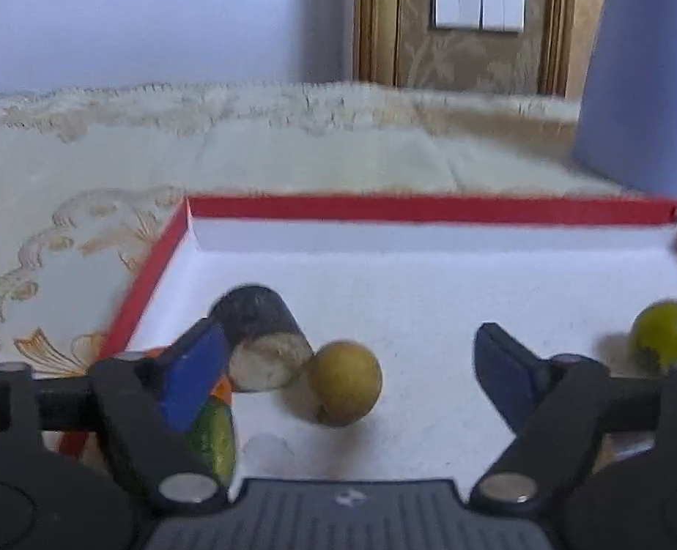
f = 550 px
Comparing the red tray at column 438, row 209 and the spot at pixel column 475, row 432, the smaller distance from the camera belongs to the spot at pixel column 475, row 432.
In this image, the spot at pixel column 308, row 129 is behind the spot at pixel column 535, row 212 by roughly 19.0 cm.
The camera's distance to the spot at pixel column 475, row 313 is greater than its distance to the spot at pixel column 311, row 422 by 5.7 cm.
The distance between the lens and the spot at pixel column 545, row 140 is 49.5 cm.
From where the picture was taken, the spot at pixel column 464, row 116 is about 55.0 cm away.
